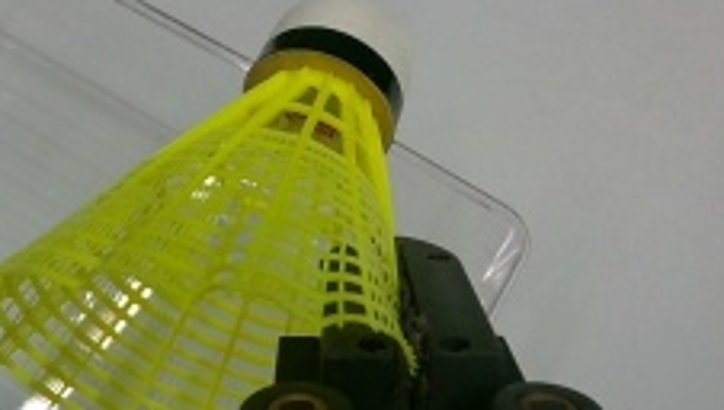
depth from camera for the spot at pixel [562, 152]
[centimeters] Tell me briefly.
The camera is 28.3 cm from the spot at pixel [562, 152].

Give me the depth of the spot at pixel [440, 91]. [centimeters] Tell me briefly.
It's roughly 28.8 cm from the lens.

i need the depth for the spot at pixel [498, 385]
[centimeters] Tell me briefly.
It's 8.2 cm away.

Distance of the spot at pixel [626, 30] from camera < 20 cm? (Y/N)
N

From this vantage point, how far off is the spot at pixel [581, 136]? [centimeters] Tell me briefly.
I'd say 28.6 cm.

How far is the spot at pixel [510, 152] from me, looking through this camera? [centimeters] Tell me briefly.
28.1 cm.

